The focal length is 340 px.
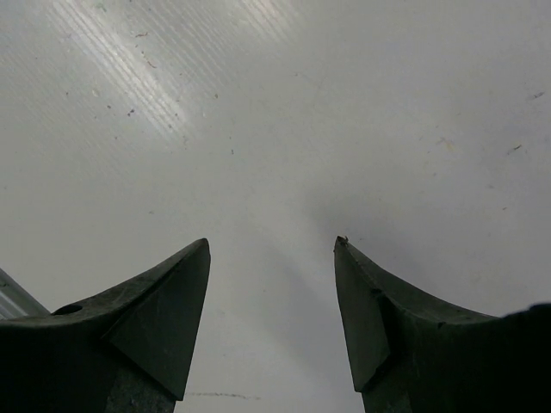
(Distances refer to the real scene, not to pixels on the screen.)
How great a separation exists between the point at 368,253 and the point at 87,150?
0.739 feet

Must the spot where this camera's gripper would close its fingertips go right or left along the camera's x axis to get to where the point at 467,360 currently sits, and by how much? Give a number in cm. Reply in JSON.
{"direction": "right", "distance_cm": 3.1}

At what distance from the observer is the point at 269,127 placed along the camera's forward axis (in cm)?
23.8

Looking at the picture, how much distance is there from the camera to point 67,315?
71 millimetres

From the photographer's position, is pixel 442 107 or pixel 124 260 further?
pixel 124 260

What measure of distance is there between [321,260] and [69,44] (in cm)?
23.7

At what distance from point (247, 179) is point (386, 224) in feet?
0.36

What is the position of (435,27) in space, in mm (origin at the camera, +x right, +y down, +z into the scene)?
(98, -114, 215)

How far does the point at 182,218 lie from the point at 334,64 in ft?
0.52

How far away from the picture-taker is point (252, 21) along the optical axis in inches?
8.64

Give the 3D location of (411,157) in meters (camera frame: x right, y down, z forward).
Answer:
(0.091, -0.033, 0.239)

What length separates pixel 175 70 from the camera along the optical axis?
23.1cm

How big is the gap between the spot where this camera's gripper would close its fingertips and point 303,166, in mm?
108

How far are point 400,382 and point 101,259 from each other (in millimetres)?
270

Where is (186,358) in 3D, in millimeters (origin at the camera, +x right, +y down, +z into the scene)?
(-33, 53, 116)

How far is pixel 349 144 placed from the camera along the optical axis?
238 millimetres

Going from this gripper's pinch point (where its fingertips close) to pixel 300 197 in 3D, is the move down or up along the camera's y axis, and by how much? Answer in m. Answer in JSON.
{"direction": "up", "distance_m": 0.024}

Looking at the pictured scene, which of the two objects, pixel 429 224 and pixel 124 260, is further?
pixel 124 260

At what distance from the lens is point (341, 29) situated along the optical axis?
21.8cm

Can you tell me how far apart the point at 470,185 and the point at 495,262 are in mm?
67

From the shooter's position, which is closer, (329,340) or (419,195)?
(419,195)

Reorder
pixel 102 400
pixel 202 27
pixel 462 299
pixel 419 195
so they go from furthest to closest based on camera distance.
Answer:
pixel 462 299 → pixel 419 195 → pixel 202 27 → pixel 102 400

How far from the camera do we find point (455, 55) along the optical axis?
8.61 inches

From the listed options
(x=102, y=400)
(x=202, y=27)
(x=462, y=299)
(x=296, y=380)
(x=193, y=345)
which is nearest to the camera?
(x=102, y=400)

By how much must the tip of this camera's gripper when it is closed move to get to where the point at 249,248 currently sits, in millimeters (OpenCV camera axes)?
(-21, 15, 115)

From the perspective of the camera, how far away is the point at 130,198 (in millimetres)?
258

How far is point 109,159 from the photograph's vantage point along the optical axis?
251 millimetres
